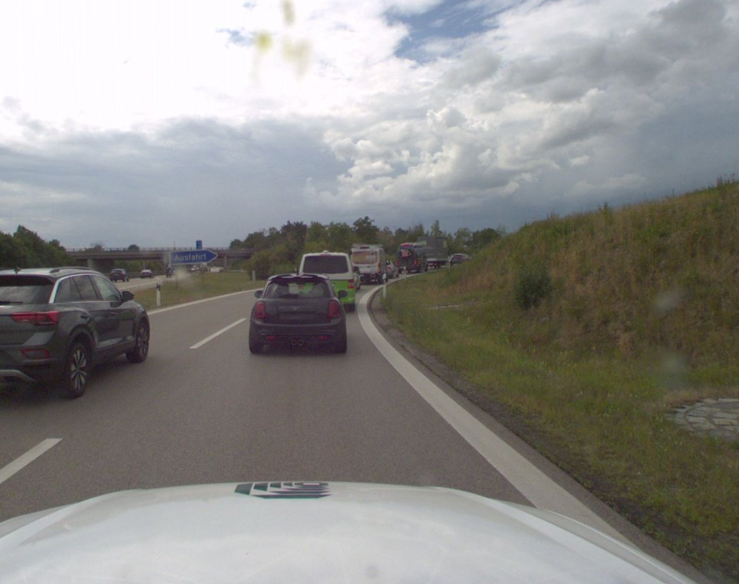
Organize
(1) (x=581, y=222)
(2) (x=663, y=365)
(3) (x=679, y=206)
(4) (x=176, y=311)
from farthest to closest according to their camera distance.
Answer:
1. (1) (x=581, y=222)
2. (4) (x=176, y=311)
3. (3) (x=679, y=206)
4. (2) (x=663, y=365)

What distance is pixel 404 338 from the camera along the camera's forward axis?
12794 millimetres

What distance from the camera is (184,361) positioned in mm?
9085

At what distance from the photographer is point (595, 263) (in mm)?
16557

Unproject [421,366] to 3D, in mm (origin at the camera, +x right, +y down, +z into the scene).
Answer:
(680, 1089, 8932)

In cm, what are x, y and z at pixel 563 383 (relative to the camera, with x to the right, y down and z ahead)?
(225, 109, 752)

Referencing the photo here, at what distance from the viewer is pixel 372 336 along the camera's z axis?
12597 millimetres

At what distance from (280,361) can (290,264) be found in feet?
218

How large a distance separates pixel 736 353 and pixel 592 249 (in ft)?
30.8

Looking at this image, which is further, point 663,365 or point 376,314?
point 376,314

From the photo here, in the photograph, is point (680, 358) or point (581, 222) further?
point (581, 222)

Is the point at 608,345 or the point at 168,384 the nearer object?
the point at 168,384

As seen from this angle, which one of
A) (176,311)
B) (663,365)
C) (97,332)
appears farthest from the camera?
(176,311)

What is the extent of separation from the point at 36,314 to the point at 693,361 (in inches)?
359

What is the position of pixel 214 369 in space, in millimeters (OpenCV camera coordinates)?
(-2374, 1151, 8338)

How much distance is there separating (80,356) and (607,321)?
34.2 feet

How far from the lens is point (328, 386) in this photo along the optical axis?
7420 mm

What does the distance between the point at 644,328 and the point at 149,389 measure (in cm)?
874

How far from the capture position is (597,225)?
20.4 meters

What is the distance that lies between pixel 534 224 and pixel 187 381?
25.5m

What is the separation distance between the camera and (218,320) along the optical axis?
15.9 m

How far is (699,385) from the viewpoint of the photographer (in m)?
7.67

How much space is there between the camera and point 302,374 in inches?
317
